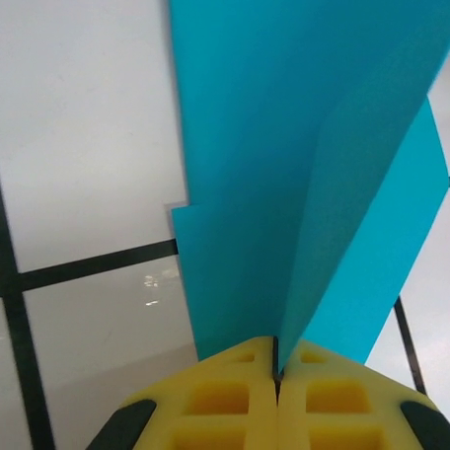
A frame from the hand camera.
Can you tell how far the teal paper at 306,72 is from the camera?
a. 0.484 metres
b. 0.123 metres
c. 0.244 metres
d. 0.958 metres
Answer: b
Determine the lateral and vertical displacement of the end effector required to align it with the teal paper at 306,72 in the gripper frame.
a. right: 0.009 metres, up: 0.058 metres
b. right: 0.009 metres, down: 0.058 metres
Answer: a
